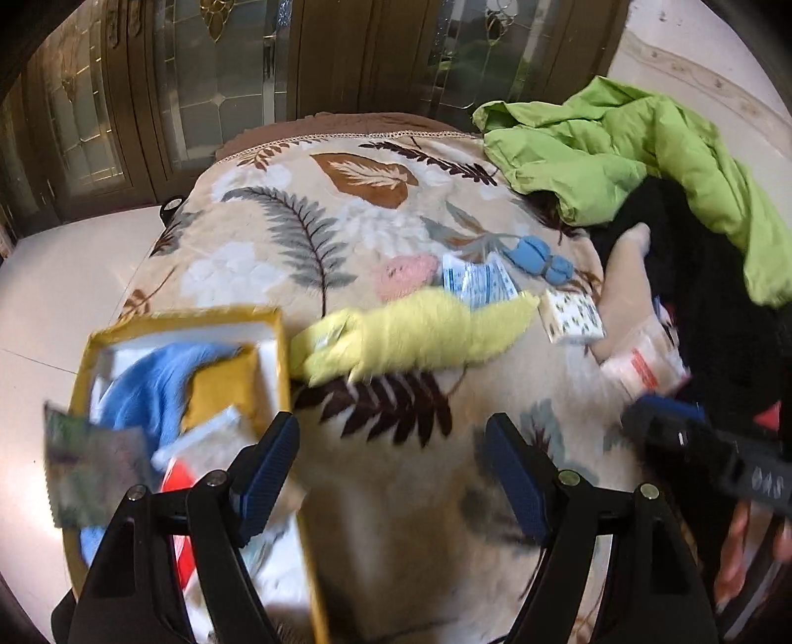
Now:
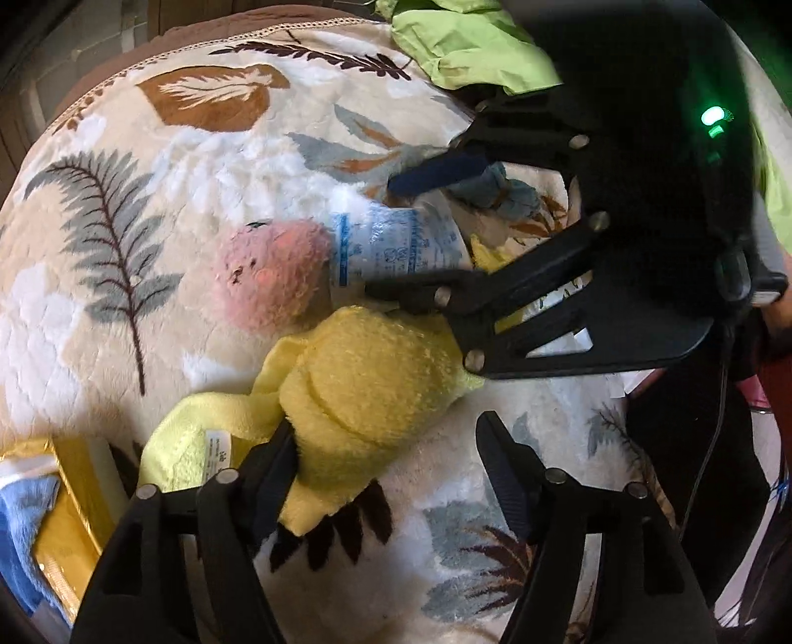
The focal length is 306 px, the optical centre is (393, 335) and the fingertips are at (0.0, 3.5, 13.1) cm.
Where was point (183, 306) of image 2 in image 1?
[357, 290]
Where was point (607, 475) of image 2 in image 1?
[621, 471]
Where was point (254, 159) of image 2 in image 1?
[400, 227]
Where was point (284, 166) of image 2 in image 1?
[418, 234]
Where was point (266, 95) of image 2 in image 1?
[405, 189]
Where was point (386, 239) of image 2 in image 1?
[474, 280]
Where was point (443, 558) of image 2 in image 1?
[481, 469]
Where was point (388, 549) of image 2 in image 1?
[447, 444]
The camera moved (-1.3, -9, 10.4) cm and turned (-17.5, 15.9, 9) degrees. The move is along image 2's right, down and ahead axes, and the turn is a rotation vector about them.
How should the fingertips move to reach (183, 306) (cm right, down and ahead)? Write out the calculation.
Same point in image 1: (357, 290)
Lens distortion: large, but it has little effect on this depth
With the camera's turn undone = (357, 290) rotated by (17.5, -15.9, -9) degrees = (240, 193)
Parallax in y = 193 − 306 = -113 px
Pixels from centre = 193 − 335 = -142 px
Depth = (focal length × move down − pixels from centre × move ahead) / parallax = (306 × (-9) − (-142) × 10.4) / (-113) = (-2754 − (-1476.8)) / (-113) = -1277.2 / (-113) = 11.3 cm
Right of the camera ≈ -9.4 cm
Down from the camera ≈ -1.3 cm
Offset = (right, down, depth) − fingertips = (-9.4, -1.3, 11.3) − (0.0, 3.5, 13.1) = (-9.4, -4.8, -1.8) cm
If I closed now, would that point be between the fingertips? no
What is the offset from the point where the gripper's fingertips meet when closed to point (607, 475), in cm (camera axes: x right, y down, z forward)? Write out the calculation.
Same point in image 1: (621, 471)
Lens distortion: large, but it has little effect on this depth
With the camera's turn undone = (621, 471) rotated by (17.5, -15.9, -9) degrees = (508, 335)
Parallax in y = 335 − 475 = -140 px
Pixels from centre = 335 − 335 = 0 px
Depth = (focal length × move down − pixels from centre × move ahead) / parallax = (306 × (-9) − 0 × 10.4) / (-140) = (-2754 − 0) / (-140) = -2754 / (-140) = 19.7 cm
Right of the camera ≈ 18.7 cm
Down from the camera ≈ 12.3 cm
Offset = (right, down, depth) − fingertips = (18.7, 12.3, 19.7) − (0.0, 3.5, 13.1) = (18.7, 8.8, 6.6) cm
If I closed now, would that point be between the fingertips? no
